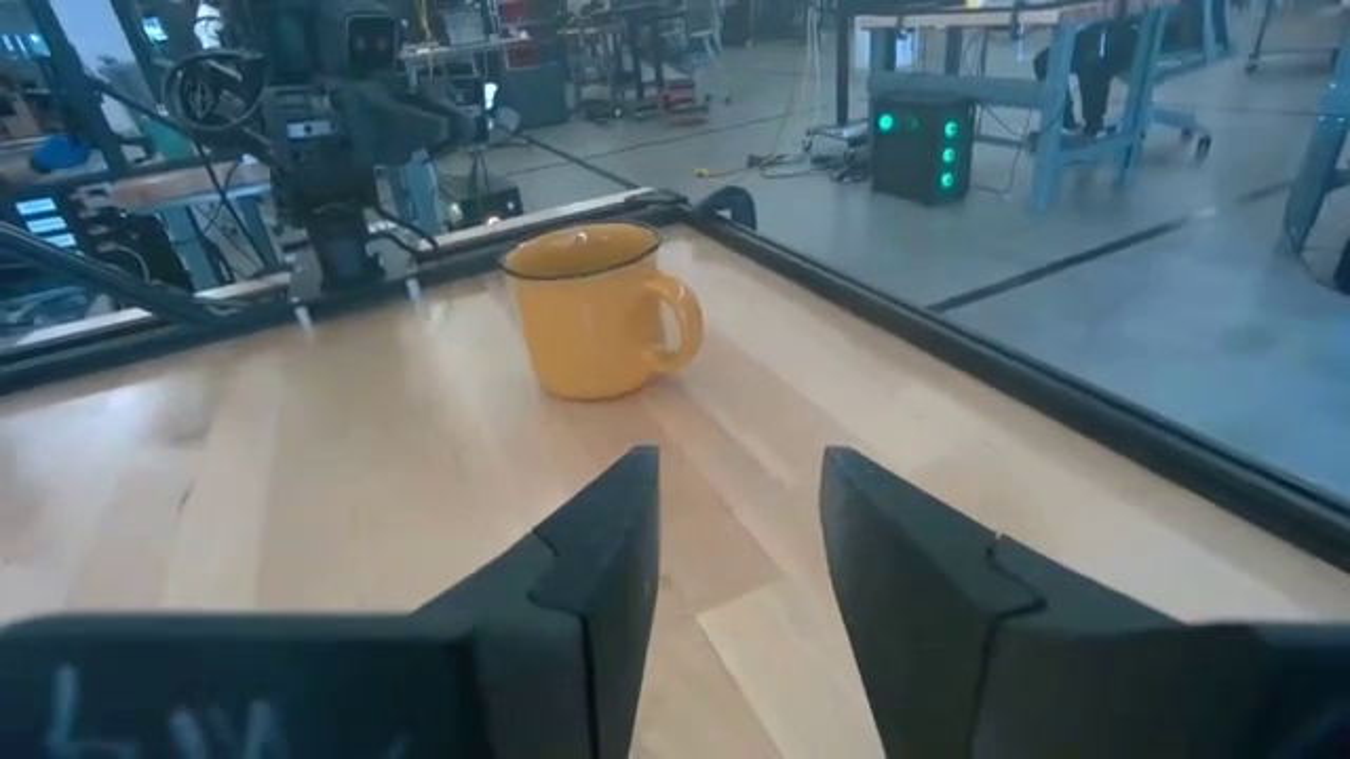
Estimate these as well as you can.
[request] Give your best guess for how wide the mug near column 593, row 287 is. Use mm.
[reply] roughly 109mm
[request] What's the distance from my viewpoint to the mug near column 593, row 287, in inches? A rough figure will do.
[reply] roughly 17in
